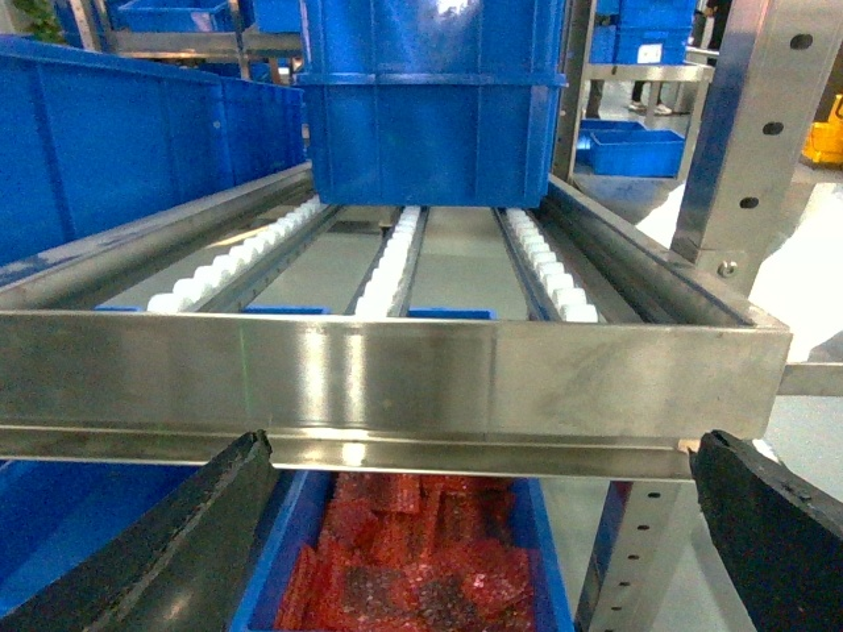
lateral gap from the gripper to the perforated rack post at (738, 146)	right: 188 millimeters
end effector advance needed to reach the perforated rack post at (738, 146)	284 millimeters
